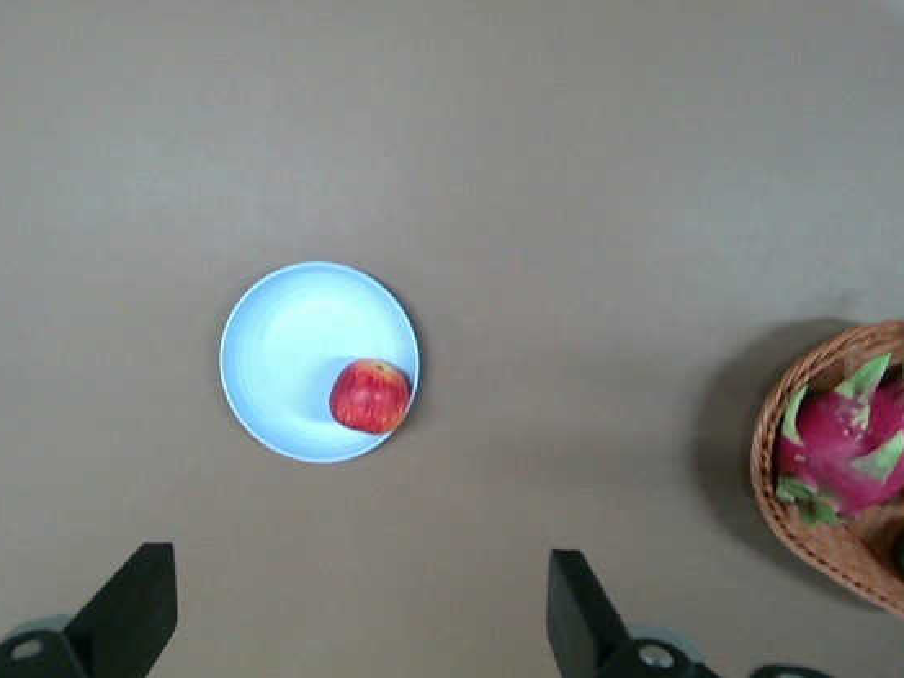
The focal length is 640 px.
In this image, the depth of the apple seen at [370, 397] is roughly 58.2 cm.
